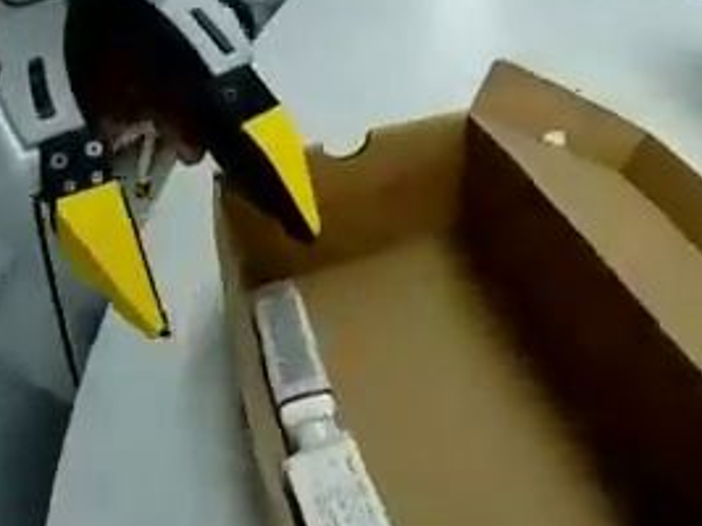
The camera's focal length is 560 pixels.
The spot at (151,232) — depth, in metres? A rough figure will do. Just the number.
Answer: 0.42
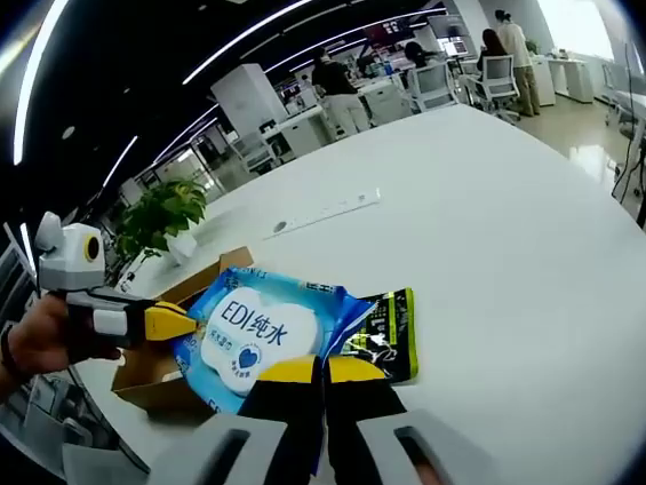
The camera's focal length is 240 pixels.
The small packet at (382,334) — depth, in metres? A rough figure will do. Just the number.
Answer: 0.25
